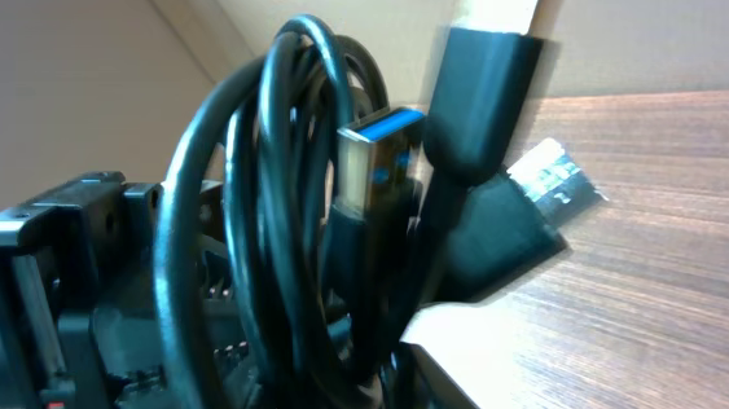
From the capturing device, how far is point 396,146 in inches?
3.01

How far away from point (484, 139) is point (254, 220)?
0.043 m

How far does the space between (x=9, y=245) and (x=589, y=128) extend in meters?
0.496

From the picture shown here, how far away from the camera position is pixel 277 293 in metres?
0.078

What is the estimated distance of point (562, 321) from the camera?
32.7cm

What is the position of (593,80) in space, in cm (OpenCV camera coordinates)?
(26.1, -14.1, 49.2)

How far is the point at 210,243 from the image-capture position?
0.535 feet

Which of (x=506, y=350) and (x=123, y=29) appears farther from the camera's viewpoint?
(x=123, y=29)

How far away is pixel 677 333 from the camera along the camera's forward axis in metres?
0.286

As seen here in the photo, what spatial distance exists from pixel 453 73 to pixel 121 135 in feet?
2.743

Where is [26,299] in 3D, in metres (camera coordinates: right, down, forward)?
(-0.093, 0.026, 0.109)

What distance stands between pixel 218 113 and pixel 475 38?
0.046 m

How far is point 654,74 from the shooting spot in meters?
0.448

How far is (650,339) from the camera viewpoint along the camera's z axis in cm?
29.0

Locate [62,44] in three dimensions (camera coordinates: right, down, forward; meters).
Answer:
(-0.515, -0.273, 0.687)

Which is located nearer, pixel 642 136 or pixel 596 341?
pixel 596 341

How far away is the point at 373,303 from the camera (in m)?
0.086

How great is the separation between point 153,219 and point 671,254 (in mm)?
356

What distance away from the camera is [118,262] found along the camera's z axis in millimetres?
134

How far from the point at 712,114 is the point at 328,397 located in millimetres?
468

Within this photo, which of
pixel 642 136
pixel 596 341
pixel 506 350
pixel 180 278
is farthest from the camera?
pixel 642 136

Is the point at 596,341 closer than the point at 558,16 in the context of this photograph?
Yes

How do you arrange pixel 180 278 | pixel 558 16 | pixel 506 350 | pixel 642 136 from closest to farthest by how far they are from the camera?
pixel 180 278, pixel 506 350, pixel 642 136, pixel 558 16
